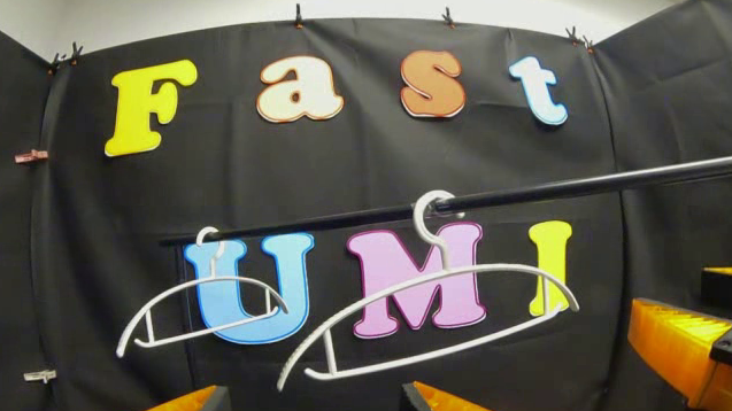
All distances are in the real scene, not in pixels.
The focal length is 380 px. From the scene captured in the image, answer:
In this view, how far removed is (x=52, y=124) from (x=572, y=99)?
70.85 inches

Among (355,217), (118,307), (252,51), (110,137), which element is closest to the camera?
(355,217)

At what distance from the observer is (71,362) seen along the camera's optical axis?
0.66 meters

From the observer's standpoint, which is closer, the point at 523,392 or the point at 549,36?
the point at 523,392

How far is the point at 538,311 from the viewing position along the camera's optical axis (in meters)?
0.92

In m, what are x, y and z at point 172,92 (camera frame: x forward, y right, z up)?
(0.979, -0.587, 0.412)

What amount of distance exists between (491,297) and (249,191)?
0.72 meters

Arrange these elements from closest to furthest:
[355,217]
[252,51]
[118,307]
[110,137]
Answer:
[355,217]
[118,307]
[110,137]
[252,51]

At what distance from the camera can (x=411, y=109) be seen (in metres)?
1.07

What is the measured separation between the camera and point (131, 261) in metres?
0.82

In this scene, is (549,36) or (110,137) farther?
(549,36)

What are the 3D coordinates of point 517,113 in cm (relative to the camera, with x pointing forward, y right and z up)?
(109.6, 50.3, 34.1)

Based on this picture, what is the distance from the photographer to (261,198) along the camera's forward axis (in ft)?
3.09

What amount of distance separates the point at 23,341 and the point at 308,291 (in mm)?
794

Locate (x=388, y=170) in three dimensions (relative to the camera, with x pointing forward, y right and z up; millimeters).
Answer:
(1011, 65, 110)

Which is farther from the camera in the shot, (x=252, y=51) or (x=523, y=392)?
(x=252, y=51)

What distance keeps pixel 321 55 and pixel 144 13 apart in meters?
0.90

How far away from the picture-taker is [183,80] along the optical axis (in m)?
1.00

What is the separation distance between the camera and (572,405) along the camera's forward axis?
0.89 metres

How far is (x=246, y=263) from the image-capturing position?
85.6 centimetres

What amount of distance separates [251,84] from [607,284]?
1330 mm

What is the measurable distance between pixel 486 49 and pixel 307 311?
113.0 cm

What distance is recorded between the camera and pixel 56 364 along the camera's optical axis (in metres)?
0.62
